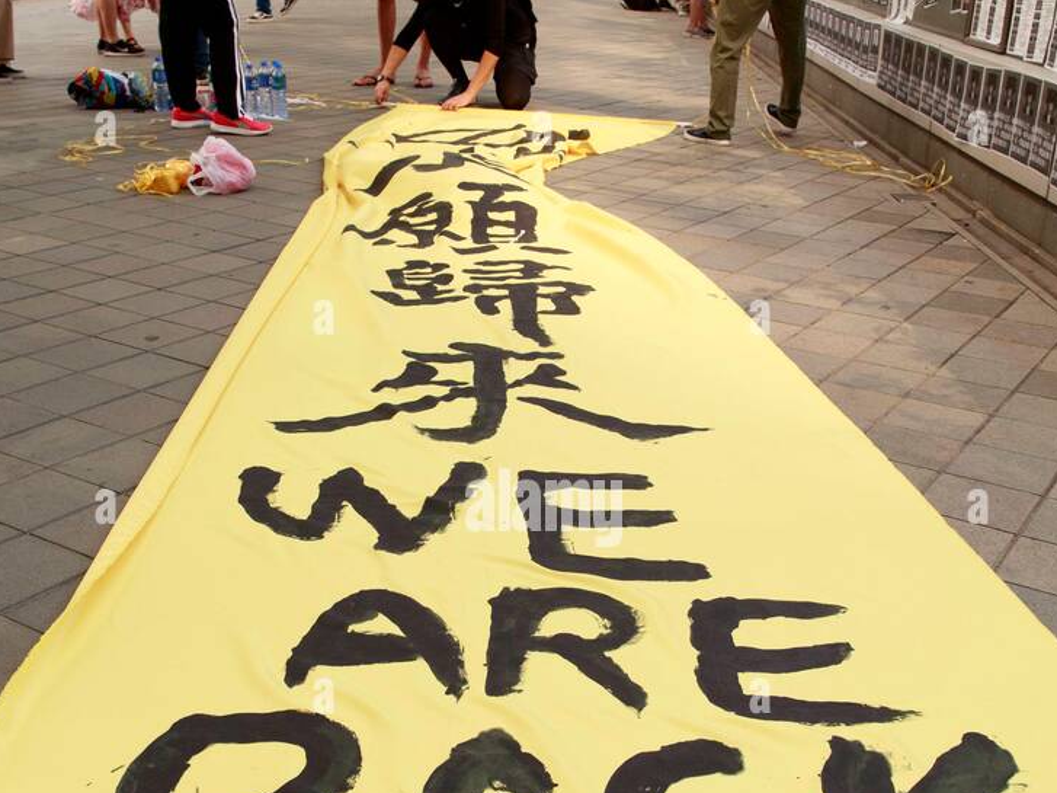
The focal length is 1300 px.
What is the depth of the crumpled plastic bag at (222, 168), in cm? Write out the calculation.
Edge pixels: (189, 176), (256, 175)
Physical size: about 31.9 cm
Size in pixels = sqrt((256 - 189)^2 + (176 - 175)^2) = 67 px
Distance = focal length * physical size / size in pixels = 1300 * 31.9 / 67 = 619.0 cm
